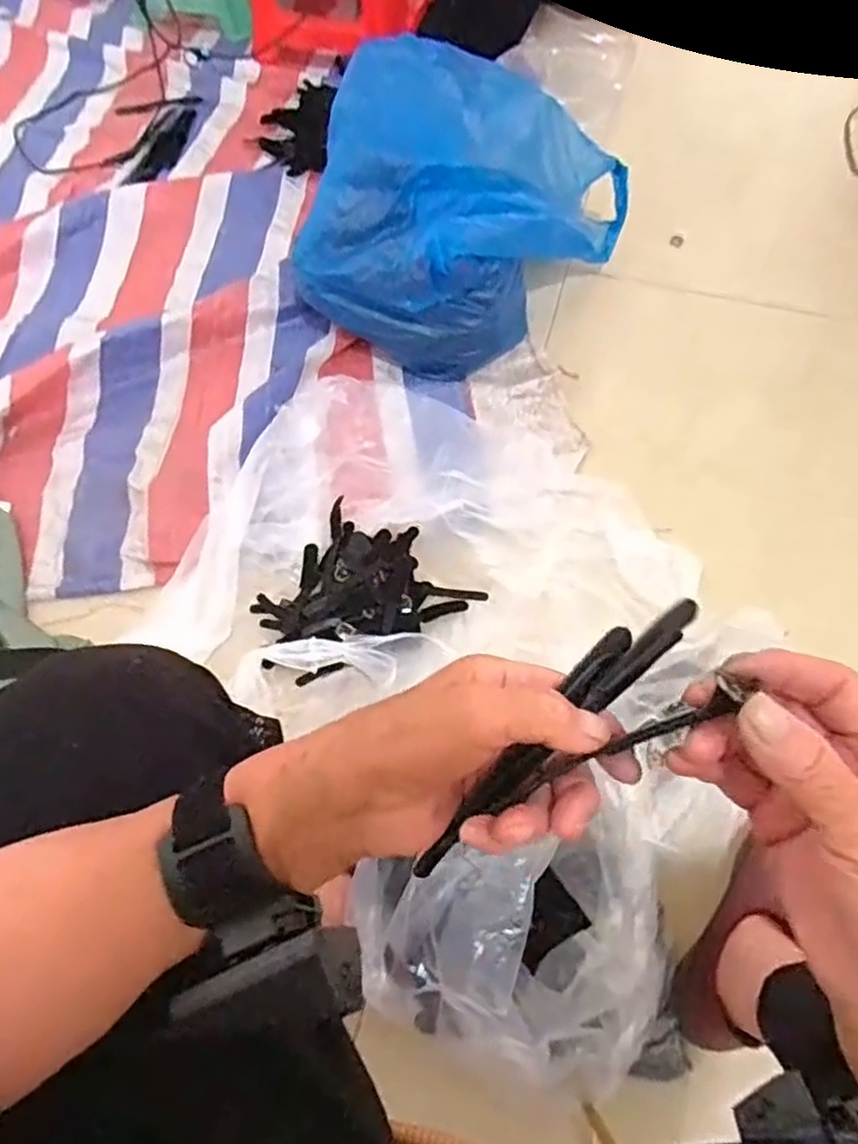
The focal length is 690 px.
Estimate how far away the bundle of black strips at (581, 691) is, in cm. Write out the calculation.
Edge pixels: (414, 869), (684, 599)
Real size ≈ 15.6 cm
Apparent size = √((684 - 414)² + (869 - 599)²) = 382 px
Depth = focal length × real size / apparent size = 690 × 15.6 / 382 = 28.2 cm
